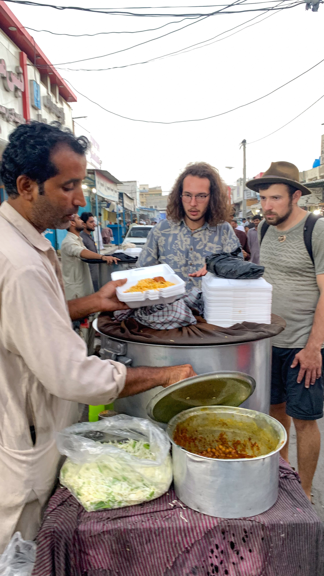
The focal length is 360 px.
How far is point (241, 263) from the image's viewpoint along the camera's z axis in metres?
1.86

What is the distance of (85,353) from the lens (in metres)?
1.21

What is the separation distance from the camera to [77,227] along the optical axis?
225 inches

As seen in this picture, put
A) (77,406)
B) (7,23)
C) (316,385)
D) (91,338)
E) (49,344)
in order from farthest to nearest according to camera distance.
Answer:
1. (7,23)
2. (91,338)
3. (316,385)
4. (77,406)
5. (49,344)

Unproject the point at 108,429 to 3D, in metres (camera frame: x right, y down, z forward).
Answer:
(-0.22, 0.58, 1.47)

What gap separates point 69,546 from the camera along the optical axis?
1163 millimetres

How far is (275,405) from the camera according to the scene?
276 cm

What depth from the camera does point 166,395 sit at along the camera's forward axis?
1311 mm

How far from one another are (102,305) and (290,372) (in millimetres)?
1401

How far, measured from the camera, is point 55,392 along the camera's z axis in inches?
45.9

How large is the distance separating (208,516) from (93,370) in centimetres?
61

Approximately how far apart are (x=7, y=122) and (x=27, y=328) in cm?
868

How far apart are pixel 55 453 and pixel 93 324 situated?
842 mm

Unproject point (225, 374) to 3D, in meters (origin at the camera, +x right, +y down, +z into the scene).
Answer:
(0.23, 0.31, 1.32)

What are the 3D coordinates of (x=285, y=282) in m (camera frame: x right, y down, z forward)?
(0.87, -0.04, 2.54)

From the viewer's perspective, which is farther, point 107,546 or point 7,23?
point 7,23

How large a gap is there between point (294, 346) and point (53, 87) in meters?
13.1

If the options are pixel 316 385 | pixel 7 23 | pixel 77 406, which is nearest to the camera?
pixel 77 406

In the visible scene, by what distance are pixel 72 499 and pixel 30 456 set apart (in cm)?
22

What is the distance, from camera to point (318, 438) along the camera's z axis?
2432 millimetres

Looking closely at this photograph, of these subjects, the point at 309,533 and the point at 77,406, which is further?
the point at 77,406

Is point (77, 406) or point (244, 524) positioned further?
point (77, 406)

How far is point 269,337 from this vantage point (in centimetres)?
173
